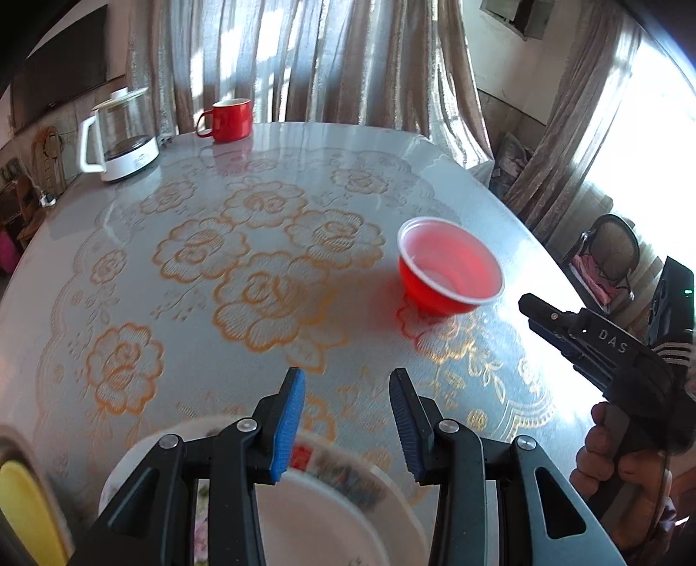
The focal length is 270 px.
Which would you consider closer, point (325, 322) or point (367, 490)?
point (367, 490)

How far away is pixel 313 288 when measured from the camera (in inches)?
9.89

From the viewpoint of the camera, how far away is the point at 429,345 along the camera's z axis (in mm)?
233

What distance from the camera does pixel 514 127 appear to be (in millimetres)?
1769

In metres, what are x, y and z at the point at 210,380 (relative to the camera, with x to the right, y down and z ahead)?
(-0.104, 0.058, 0.181)

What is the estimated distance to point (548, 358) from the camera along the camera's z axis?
25.1cm

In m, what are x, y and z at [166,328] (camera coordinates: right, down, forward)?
(-0.158, 0.022, 0.196)

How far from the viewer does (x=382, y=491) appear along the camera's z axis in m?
0.12

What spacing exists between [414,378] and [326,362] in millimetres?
74

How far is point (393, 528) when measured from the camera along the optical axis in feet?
0.35

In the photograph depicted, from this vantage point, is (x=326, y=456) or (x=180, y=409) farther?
(x=180, y=409)

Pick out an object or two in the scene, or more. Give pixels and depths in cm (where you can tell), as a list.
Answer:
- glass kettle (122, 137)
- red plastic bowl (450, 272): 28.5 cm
- round table (218, 270): 24.4 cm
- red mug (229, 120): 40.4 cm
- chair (609, 257)
- yellow bowl (26, 510)

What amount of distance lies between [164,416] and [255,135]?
1.827 ft

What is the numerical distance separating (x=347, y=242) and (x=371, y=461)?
225 millimetres

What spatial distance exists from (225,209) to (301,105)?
148.0cm

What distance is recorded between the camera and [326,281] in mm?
258

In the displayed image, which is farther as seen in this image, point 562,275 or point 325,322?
point 562,275

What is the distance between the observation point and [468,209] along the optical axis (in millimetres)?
412
